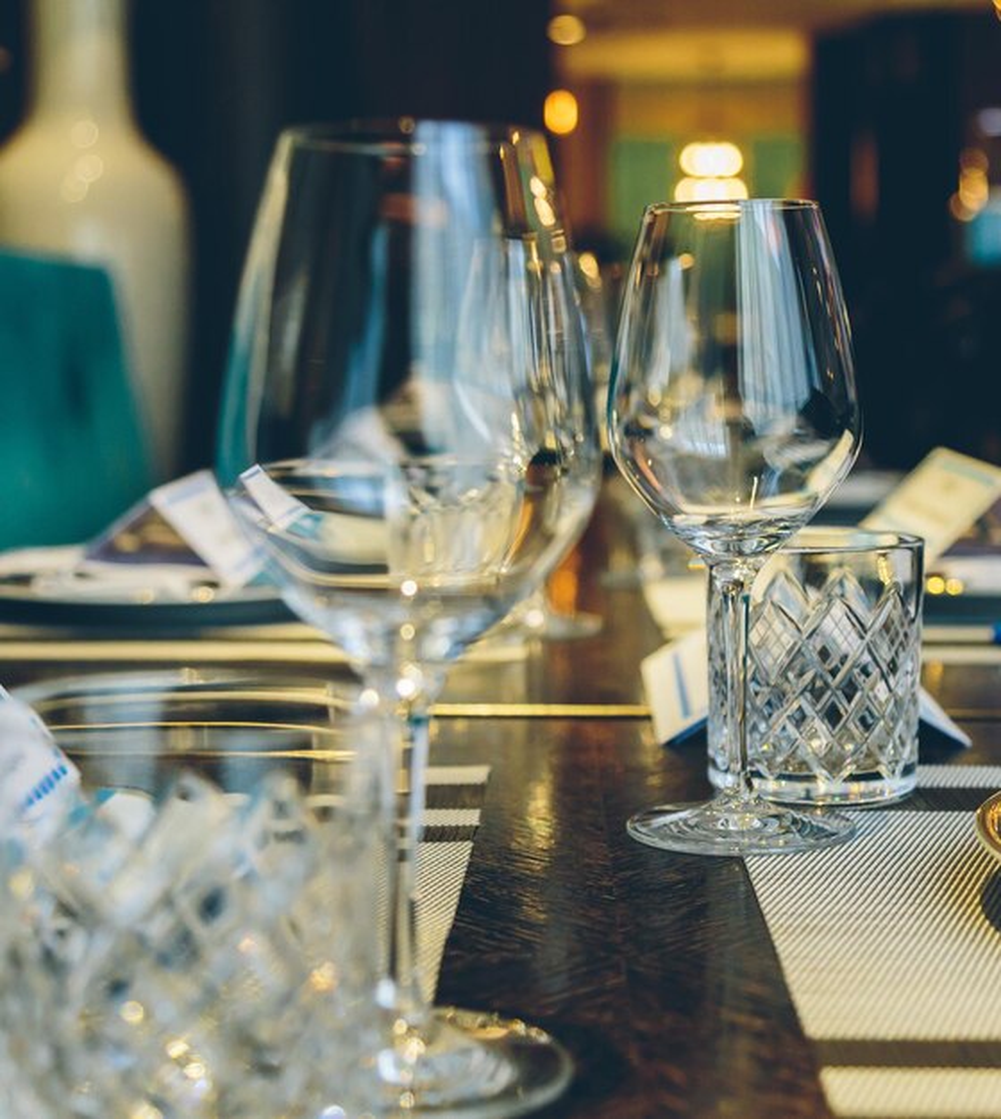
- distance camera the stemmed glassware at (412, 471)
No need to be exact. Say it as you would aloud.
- twenty-six inches
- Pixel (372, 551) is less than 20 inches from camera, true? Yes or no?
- no
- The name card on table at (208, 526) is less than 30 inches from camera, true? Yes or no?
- no
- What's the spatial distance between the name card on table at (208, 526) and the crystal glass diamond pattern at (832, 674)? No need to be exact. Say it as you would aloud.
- twenty inches
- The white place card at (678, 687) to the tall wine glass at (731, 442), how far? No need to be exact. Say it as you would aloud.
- eight inches
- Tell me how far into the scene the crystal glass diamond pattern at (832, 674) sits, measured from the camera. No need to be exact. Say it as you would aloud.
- thirty-seven inches
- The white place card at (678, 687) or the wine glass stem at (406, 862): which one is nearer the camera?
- the wine glass stem
